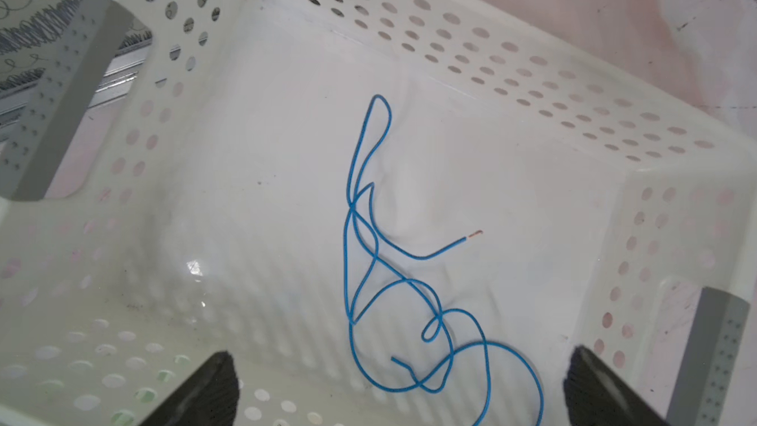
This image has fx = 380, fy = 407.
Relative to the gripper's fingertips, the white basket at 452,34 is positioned 25 millimetres to the right, 54 millimetres up and 130 millimetres forward.
